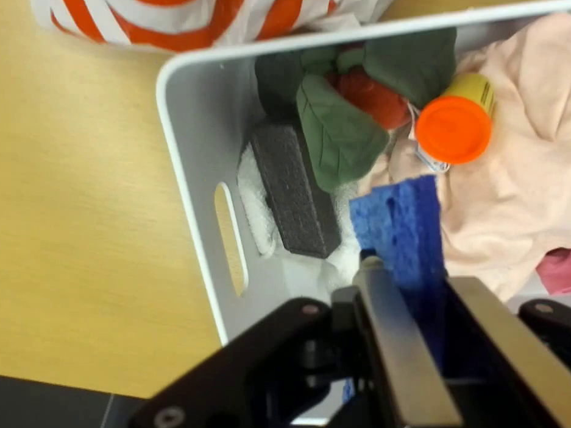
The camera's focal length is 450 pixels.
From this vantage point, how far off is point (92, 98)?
0.452 m.

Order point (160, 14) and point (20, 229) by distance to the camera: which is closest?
Point (160, 14).

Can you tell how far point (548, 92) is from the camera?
0.314 m.

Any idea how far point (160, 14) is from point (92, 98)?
0.183 m.

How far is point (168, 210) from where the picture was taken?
0.486 m.

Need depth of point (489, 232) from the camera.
0.322 m.

